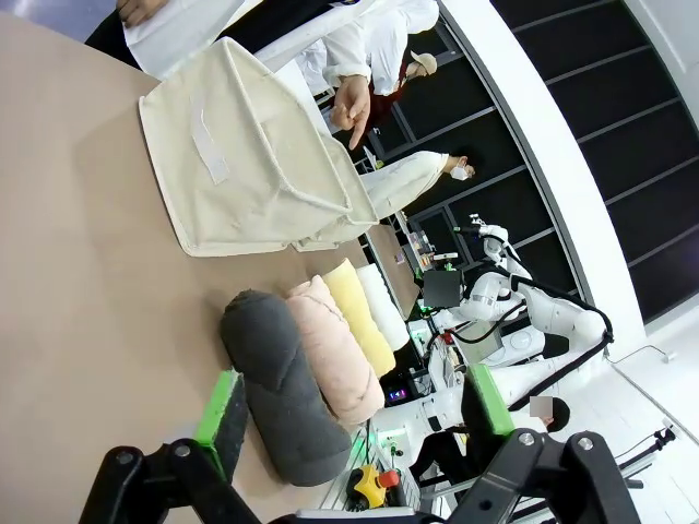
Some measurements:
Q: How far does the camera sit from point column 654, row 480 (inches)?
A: 71.1
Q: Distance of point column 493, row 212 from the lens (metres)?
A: 4.168
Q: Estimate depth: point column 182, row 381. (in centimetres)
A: 31.3
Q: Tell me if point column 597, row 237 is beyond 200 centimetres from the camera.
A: Yes
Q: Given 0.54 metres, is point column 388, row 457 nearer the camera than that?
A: No
